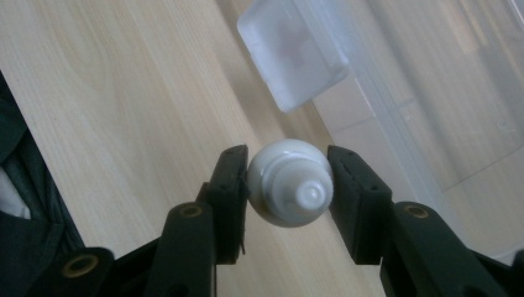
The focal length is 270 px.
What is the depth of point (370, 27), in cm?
23.7
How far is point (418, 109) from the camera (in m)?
0.24
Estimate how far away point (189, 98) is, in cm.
22.0
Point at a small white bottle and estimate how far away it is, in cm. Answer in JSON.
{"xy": [289, 176], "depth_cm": 7.8}
